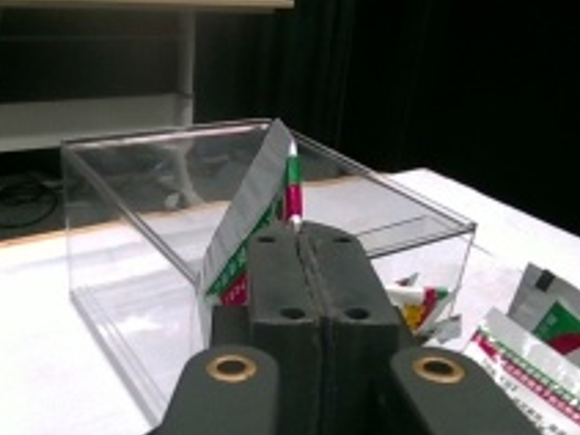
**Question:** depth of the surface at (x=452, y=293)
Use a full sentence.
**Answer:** The surface at (x=452, y=293) appears at a camera distance of 1 foot.

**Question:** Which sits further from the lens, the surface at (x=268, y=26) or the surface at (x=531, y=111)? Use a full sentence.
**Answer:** Of the two, the surface at (x=531, y=111) and the surface at (x=268, y=26), the farther is the surface at (x=268, y=26).

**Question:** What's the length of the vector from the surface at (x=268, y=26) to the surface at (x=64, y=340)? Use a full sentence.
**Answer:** A string stretched from the surface at (x=268, y=26) to the surface at (x=64, y=340) would measure 6 feet.

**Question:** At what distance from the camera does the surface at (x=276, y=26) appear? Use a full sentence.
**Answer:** Seen from the camera, the surface at (x=276, y=26) lies at a depth of 7 feet.

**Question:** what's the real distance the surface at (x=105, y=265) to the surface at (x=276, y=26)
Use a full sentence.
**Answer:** Between the surface at (x=105, y=265) and the surface at (x=276, y=26), the distance is 6 feet.

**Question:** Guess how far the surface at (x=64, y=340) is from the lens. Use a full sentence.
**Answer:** Looking through the camera, the surface at (x=64, y=340) is about 1 foot away.

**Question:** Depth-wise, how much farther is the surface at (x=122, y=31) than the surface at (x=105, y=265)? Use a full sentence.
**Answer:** Seen from the camera, the surface at (x=122, y=31) lies further off than the surface at (x=105, y=265) by about 5 feet.

